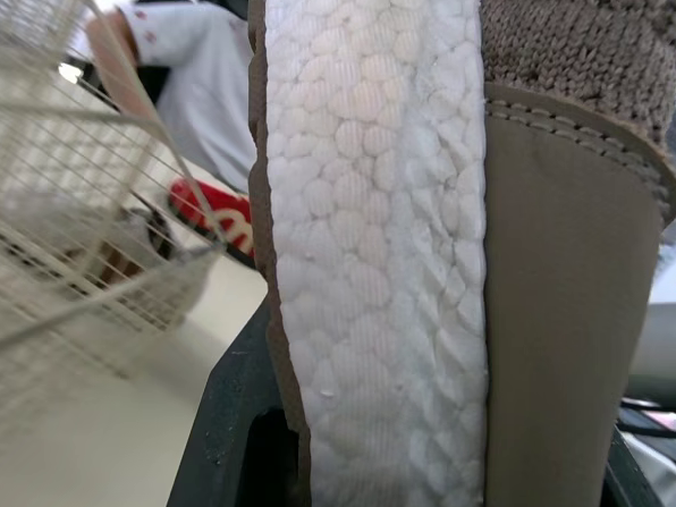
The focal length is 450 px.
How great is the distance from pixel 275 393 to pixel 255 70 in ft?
0.149

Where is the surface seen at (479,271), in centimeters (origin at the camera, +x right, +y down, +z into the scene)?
(1.8, 0.2, 5.9)

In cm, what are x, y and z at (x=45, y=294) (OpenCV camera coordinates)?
(-19.7, 2.8, 30.1)

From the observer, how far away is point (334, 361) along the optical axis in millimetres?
58

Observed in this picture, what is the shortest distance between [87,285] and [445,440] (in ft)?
1.041

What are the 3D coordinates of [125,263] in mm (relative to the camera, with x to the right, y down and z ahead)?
(-149, 7, 314)

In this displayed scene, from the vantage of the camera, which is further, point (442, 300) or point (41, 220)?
point (41, 220)

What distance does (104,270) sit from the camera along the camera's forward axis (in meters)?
0.312

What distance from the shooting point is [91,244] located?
31.2 cm

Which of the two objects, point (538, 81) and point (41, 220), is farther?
point (41, 220)

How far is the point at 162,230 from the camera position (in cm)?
33.3

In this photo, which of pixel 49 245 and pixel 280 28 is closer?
pixel 280 28

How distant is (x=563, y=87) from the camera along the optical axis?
0.061 m

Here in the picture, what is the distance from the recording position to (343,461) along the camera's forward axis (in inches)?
2.29

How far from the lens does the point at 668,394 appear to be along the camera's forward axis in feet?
0.973

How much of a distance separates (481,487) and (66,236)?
32.9 centimetres

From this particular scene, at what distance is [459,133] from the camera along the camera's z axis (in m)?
0.059

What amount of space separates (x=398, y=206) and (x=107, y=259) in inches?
12.07

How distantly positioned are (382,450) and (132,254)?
299 millimetres

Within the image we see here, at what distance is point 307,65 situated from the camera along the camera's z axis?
0.060 m

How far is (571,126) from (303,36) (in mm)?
39
